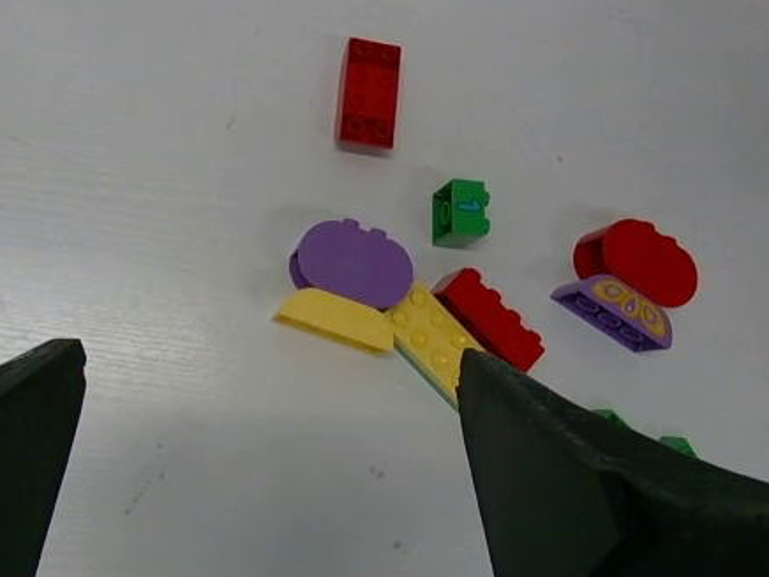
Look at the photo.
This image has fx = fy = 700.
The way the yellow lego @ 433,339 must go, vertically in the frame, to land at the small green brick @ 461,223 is up.
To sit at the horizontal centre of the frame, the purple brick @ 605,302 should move left.
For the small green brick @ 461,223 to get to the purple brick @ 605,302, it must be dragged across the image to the right.
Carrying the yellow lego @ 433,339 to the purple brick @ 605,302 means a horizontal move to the right in the frame.
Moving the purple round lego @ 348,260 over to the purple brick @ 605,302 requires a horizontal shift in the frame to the right.
